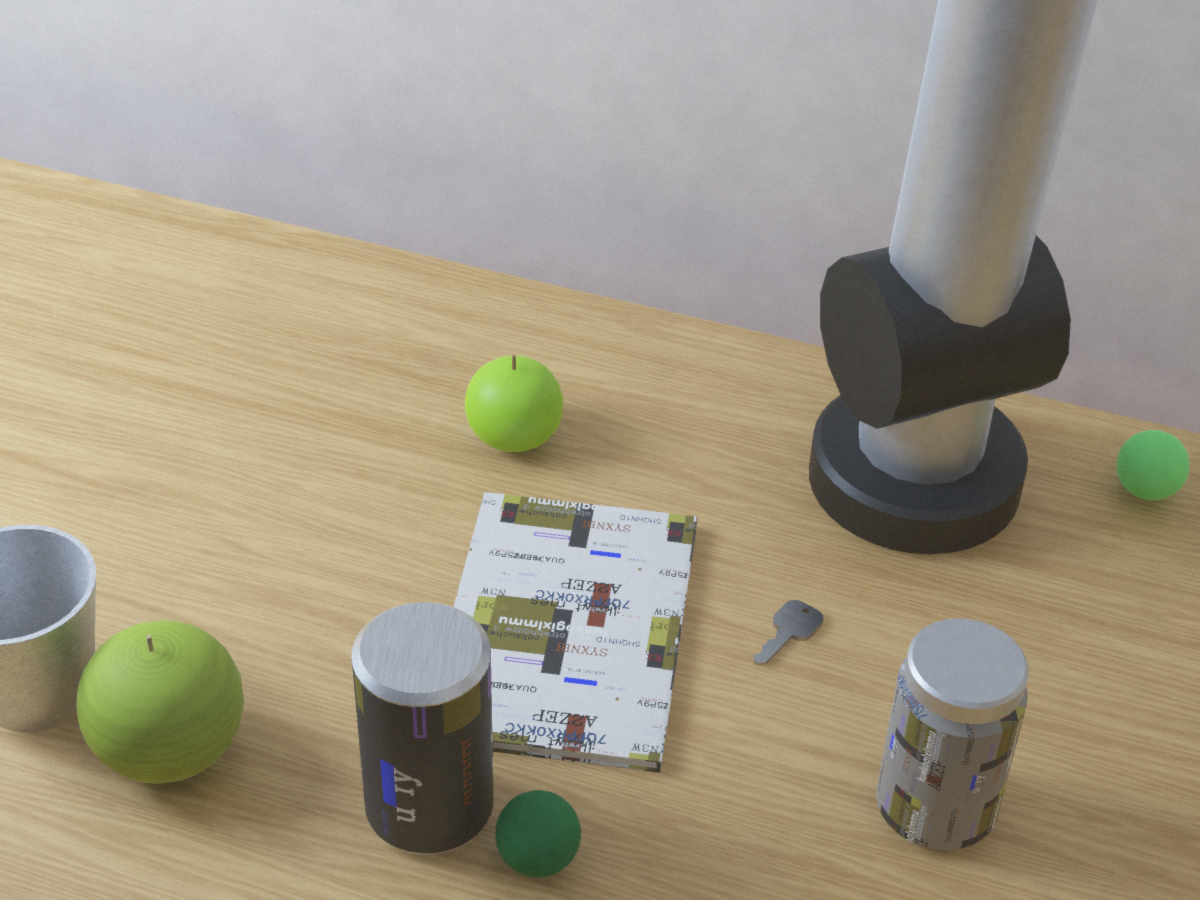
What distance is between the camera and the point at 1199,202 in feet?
4.13

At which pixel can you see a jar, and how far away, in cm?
[952,733], 93.1 cm

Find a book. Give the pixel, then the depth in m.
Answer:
[579, 625], 1.093 m

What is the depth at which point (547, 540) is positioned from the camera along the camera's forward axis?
1143 millimetres

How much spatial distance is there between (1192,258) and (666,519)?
40.9cm

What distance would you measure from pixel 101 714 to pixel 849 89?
2.099 feet

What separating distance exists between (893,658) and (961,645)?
0.486ft

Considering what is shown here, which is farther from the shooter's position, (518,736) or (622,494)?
(622,494)

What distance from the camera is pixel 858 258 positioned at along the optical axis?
108.8 centimetres

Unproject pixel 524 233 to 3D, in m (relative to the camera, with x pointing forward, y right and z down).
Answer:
(1.460, -0.056, -0.162)

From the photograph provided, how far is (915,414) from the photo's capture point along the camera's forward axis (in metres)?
1.09

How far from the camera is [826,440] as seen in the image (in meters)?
1.18

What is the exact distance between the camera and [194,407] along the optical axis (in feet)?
4.06

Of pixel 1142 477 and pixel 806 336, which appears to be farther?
pixel 806 336

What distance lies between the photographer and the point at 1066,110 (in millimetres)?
992

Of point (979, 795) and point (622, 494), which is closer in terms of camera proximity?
point (979, 795)

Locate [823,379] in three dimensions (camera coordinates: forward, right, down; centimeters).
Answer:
(127.3, 14.6, -4.6)

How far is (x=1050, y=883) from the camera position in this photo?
982 mm

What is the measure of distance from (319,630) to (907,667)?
0.34 meters
